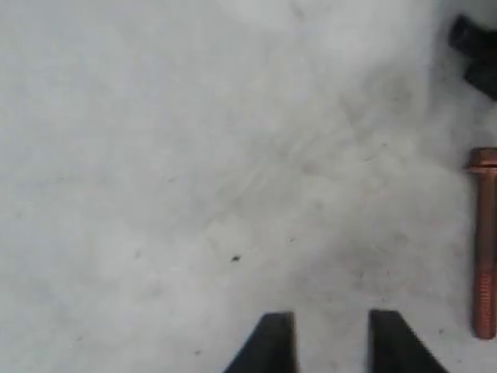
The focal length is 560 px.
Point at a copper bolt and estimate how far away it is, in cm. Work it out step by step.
Position in the image: (487, 244)
Endpoints: (491, 147), (491, 339)
Span in pixels = 339 - 147 = 192 px
Physical span: about 7.9 cm
Distance = focal length * physical span / span in pixels = 560 * 7.9 / 192 = 23.0 cm
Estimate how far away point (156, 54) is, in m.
0.206
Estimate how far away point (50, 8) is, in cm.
19.8
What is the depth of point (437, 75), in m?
0.235
